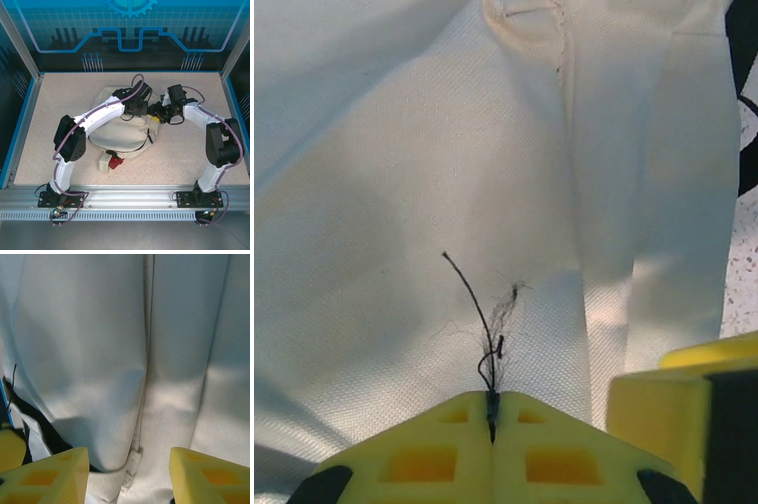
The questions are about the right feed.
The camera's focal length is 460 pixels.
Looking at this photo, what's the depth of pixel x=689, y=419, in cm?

8.2 cm, roughly.

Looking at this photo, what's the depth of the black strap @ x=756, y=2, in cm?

25.4 cm, roughly.

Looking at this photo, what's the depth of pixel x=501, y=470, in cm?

6.3 cm, roughly.

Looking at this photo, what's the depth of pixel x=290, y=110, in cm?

20.2 cm, roughly.

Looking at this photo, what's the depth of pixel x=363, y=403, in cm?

19.1 cm, roughly.

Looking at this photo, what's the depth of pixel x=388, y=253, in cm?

19.7 cm, roughly.

